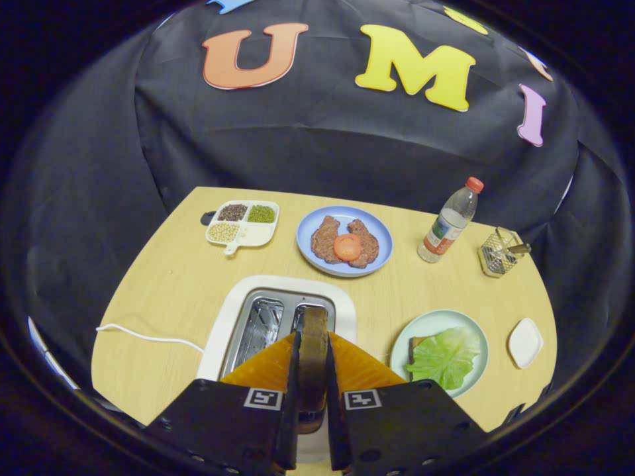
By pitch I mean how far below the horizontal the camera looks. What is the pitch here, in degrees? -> About 46 degrees.
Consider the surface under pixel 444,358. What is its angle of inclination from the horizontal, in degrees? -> About 1 degree.
